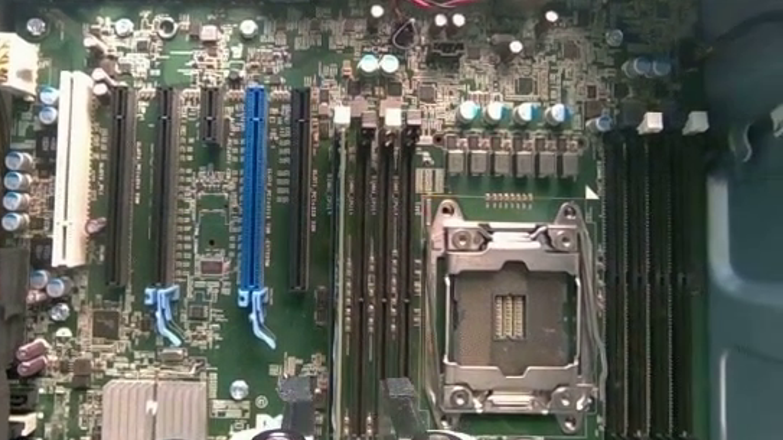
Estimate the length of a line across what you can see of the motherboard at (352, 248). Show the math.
Physical size ≈ 29.9 cm
Edge pixels: (31, 253), (687, 243)
Size in pixels = √((687 − 31)² + (253 − 243)²) = 656 px
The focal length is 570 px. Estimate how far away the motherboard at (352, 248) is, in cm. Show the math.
Distance from the camera = focal length × physical size ÷ size in pixels = 570 × 29.9 ÷ 656 = 26.0 cm
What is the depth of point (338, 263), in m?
0.249
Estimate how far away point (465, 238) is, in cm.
25.4
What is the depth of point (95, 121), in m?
0.264
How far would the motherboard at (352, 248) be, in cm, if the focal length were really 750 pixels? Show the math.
Distance from the camera = focal length × physical size ÷ size in pixels = 750 × 29.9 ÷ 656 = 34.2 cm
